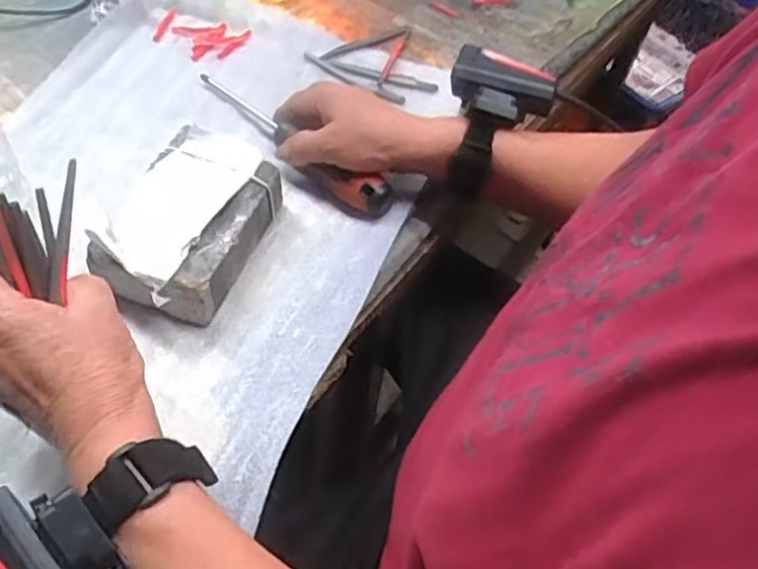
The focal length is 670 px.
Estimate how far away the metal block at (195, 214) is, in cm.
45.1
